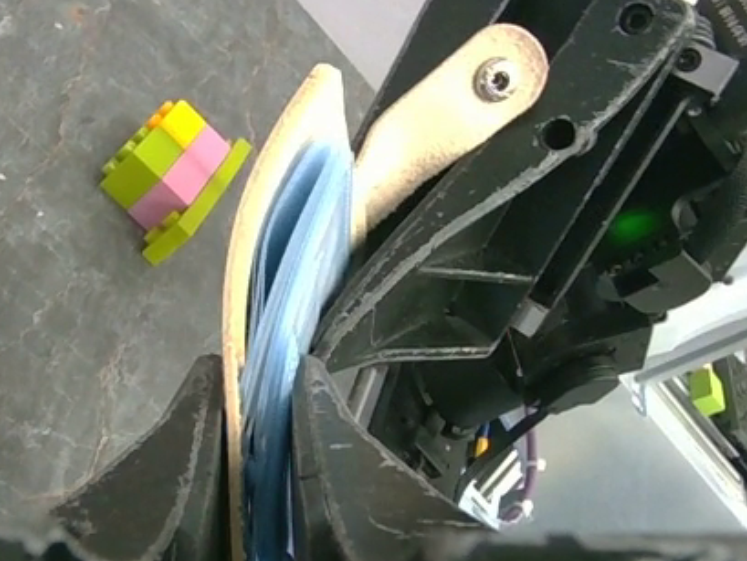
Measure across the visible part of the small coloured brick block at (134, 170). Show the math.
Real span ≈ 4.3 cm
Endpoints: (110, 195), (169, 136)
Span in pixels = sqrt((169 - 110)^2 + (195 - 136)^2) = 83 px
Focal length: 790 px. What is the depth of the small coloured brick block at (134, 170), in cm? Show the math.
Distance from the camera = focal length * real span / span in pixels = 790 * 4.3 / 83 = 40.9 cm
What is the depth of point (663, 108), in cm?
20.8
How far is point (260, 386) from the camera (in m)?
0.121
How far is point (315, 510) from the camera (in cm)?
8.0
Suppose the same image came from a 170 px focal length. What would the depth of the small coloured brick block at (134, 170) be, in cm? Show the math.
Distance from the camera = focal length * real span / span in pixels = 170 * 4.3 / 83 = 8.8 cm
